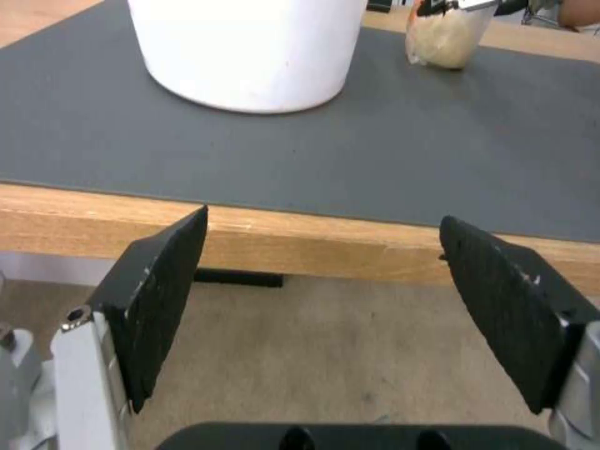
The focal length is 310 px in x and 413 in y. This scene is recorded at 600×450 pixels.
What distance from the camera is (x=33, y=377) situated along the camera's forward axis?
0.251 ft

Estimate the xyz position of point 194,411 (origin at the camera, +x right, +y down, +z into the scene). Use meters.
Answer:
(-0.288, 0.381, 0.829)

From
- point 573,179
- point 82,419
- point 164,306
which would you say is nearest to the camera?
point 82,419

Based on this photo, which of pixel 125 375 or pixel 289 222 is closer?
pixel 125 375

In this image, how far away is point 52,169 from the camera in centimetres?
16.3

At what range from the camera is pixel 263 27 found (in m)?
0.19

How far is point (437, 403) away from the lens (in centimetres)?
92.0

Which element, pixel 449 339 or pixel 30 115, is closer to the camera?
pixel 30 115

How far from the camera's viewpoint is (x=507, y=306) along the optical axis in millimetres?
87

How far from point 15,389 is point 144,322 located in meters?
0.03

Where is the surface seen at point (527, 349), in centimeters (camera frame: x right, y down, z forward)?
(6.2, 2.5, 8.0)

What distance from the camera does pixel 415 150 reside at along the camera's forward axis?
0.23 meters

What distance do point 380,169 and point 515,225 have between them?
8.5cm

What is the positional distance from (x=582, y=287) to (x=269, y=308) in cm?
95.9

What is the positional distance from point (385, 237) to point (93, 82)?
237 millimetres

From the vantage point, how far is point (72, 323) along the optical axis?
7.4 centimetres

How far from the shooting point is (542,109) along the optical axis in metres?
0.32

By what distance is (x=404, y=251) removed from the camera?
0.541 feet

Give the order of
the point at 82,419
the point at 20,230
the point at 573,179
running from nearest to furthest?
the point at 82,419 → the point at 20,230 → the point at 573,179

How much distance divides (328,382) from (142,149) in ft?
2.82

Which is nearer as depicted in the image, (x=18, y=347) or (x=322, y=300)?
(x=18, y=347)

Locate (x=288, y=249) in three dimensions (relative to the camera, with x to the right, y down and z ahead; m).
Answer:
(-0.005, 0.009, 0.161)
